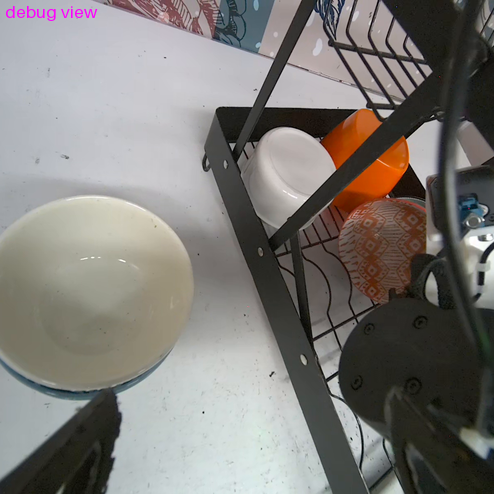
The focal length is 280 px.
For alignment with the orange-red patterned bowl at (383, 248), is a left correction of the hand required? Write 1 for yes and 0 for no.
0
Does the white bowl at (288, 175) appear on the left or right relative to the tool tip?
Right
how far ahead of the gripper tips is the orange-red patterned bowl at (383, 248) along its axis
8.5 in
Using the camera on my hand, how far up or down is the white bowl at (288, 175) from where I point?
0.6 in up
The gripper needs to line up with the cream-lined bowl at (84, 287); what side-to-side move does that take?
4.9 in left
